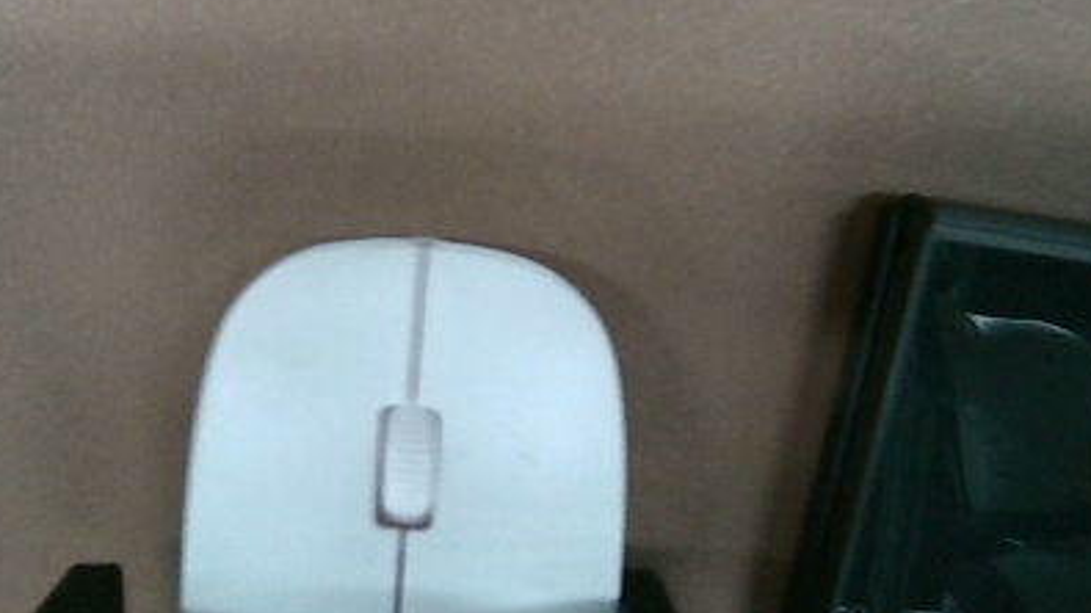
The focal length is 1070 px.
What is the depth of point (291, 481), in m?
0.13
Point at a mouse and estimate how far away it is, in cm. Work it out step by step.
Position in the image: (407, 498)
Edges: (183, 571), (620, 571)
Span in pixels = 620 - 183 = 437 px
True span ≈ 5.4 cm
Depth = focal length · true span / span in pixels = 1070 · 5.4 / 437 = 13.2 cm
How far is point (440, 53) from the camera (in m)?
0.14
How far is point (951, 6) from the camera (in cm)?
13.8
